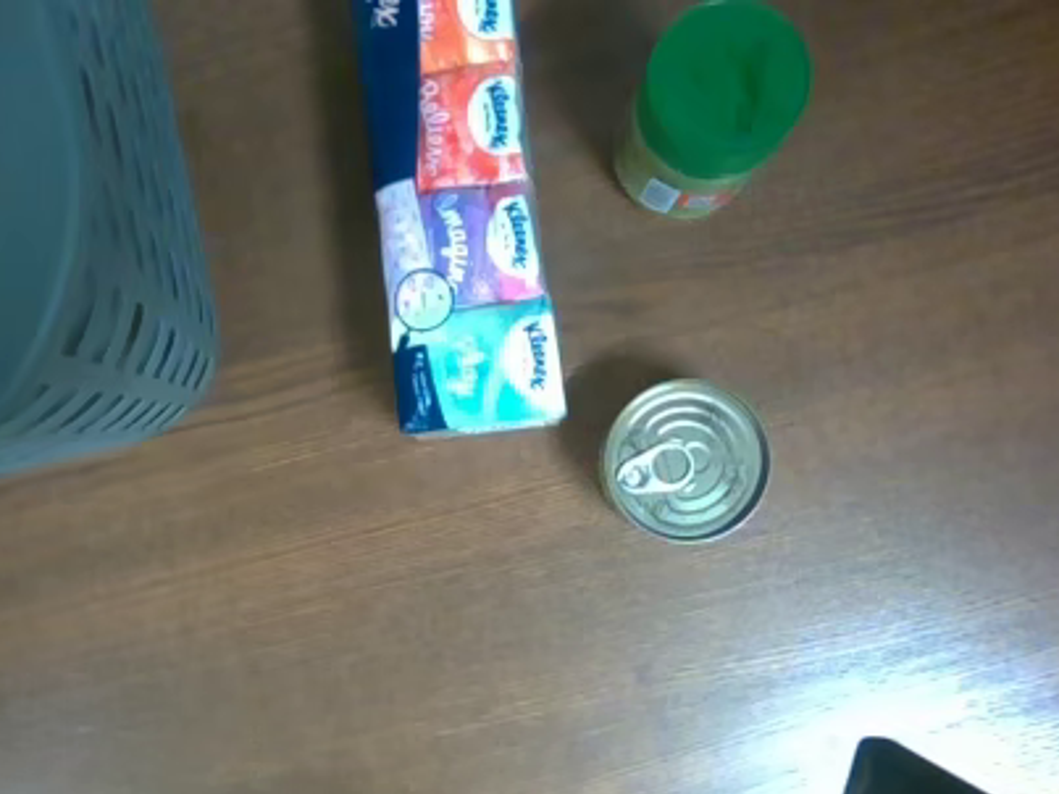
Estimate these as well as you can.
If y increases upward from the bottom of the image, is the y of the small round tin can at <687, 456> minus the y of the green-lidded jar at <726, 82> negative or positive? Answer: negative
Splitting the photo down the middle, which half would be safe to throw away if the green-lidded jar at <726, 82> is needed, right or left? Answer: left
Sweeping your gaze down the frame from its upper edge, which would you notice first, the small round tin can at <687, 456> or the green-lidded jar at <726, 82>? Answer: the green-lidded jar
